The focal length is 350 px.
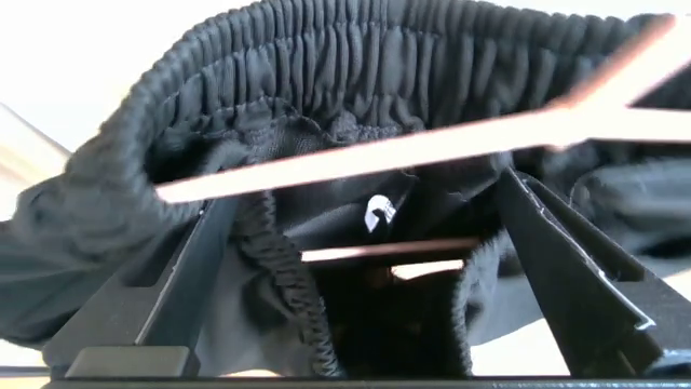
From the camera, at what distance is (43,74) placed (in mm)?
598

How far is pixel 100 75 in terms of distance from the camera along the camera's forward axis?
681 millimetres

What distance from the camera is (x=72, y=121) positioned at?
68.7cm

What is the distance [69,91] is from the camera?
65.3 centimetres

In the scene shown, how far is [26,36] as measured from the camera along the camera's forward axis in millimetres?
555

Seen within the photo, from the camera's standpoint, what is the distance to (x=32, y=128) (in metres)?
0.644

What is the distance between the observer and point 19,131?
0.629 m

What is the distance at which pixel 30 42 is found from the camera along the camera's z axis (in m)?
0.563

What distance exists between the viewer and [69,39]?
2.015ft
